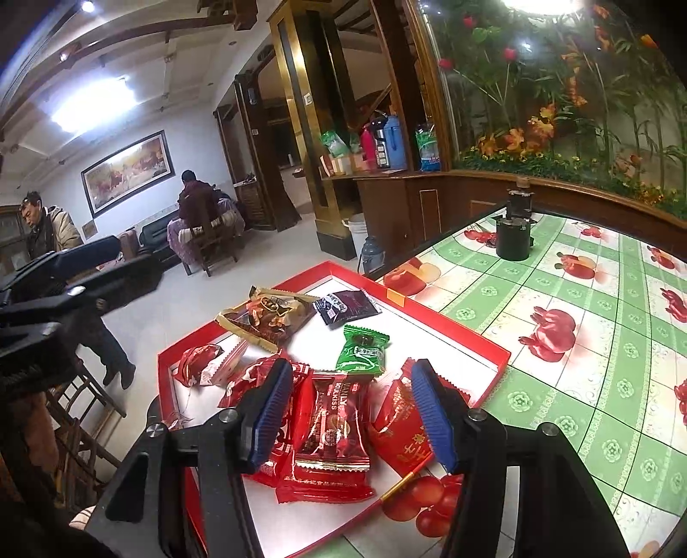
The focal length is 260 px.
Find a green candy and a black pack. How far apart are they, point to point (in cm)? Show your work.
Green candy: at (363, 349), depth ≈ 22.8 cm
Black pack: at (345, 307), depth ≈ 28.3 cm
Gap across the image ≈ 3.9 cm
Depth gap = 28.3 - 22.8 = 5.5 cm
Straight-line distance = √(gap across the image² + depth gap²) = √(3.9² + 5.5²) = 6.7 cm
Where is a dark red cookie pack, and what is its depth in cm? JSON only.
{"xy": [332, 419], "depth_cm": 15.2}
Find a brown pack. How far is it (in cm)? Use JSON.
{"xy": [268, 319], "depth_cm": 26.1}
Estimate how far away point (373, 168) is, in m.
1.767
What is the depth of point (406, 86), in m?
1.189
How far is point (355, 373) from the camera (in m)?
0.184
